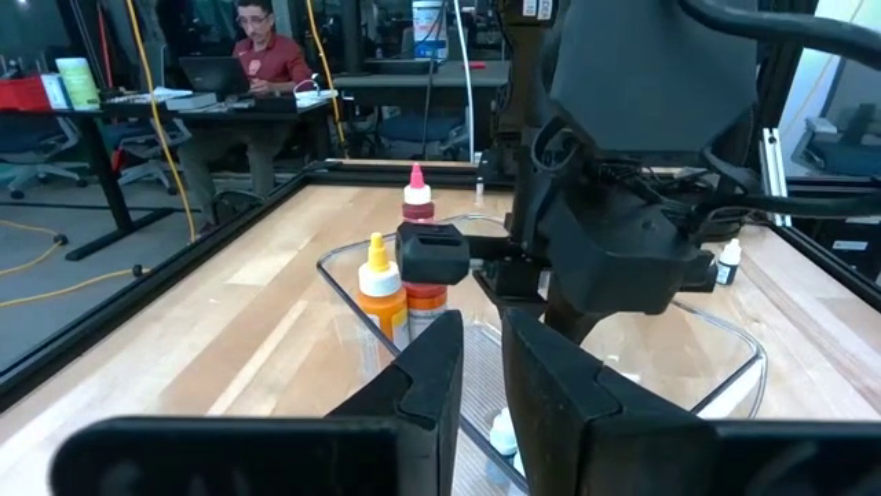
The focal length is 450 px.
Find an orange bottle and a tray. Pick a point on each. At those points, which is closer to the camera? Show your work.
Orange bottle: at (380, 298), depth ≈ 30.3 cm
Tray: at (702, 369), depth ≈ 35.2 cm
Comparison: 30.3 < 35.2
Closer to the camera: orange bottle
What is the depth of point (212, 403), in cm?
32.1
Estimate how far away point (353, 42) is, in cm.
119.3
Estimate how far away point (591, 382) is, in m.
0.07
